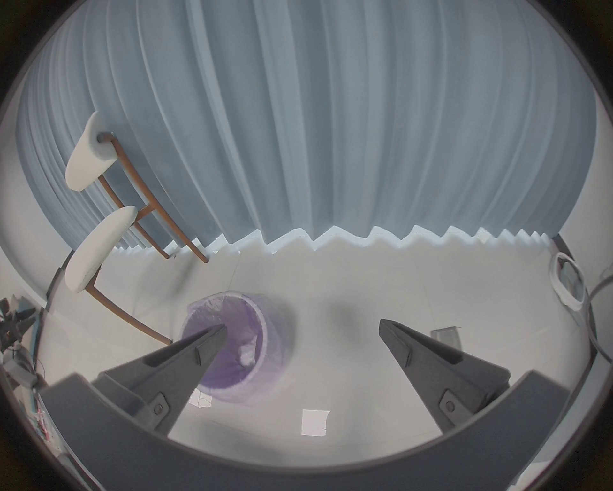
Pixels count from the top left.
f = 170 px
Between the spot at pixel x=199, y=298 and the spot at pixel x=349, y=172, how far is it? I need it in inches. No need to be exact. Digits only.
30
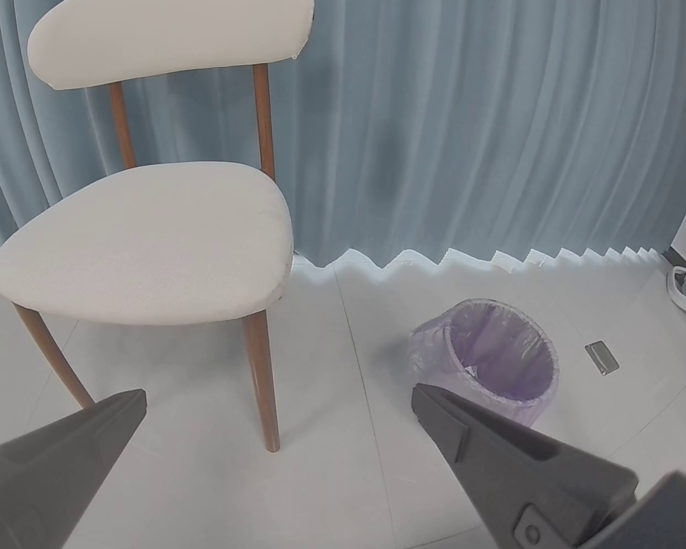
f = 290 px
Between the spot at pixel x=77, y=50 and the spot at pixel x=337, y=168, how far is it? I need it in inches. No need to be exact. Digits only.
23
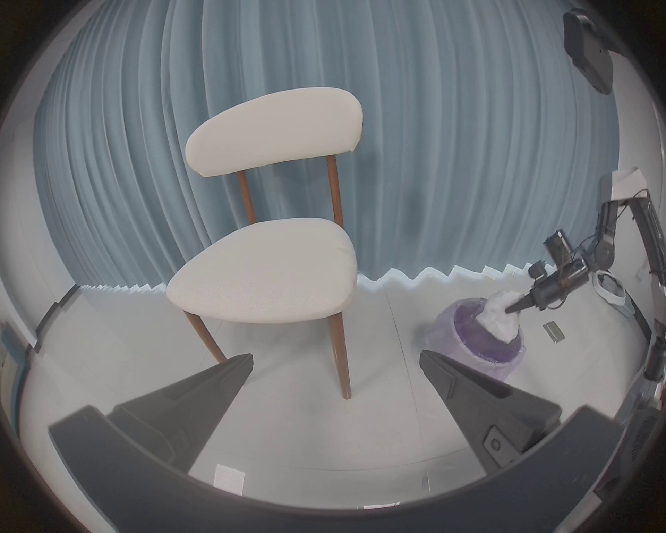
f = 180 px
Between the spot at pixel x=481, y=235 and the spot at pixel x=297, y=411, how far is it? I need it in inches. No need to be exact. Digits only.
42
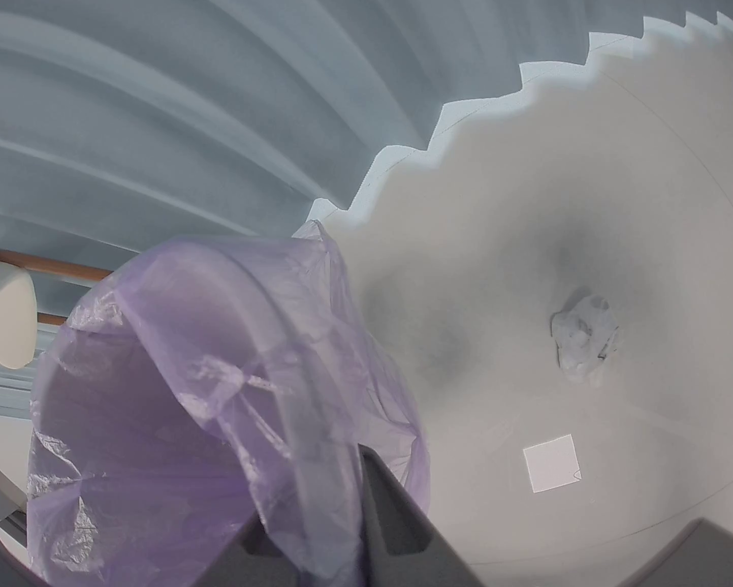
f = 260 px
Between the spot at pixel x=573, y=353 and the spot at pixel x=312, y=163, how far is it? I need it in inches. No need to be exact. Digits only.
21
